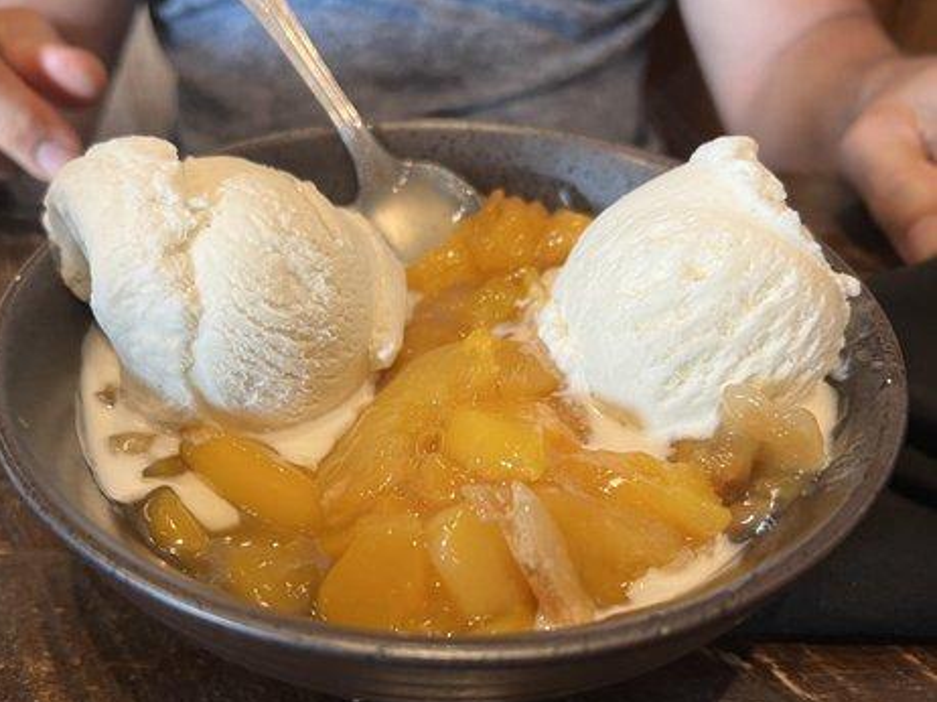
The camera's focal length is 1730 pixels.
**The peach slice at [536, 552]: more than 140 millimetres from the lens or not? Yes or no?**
yes

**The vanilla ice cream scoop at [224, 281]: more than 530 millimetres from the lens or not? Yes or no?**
no

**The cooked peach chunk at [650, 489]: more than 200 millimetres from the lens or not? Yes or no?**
yes

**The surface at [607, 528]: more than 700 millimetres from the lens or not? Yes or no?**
no

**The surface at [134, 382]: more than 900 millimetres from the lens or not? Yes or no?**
no

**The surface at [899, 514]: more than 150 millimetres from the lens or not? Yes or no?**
yes

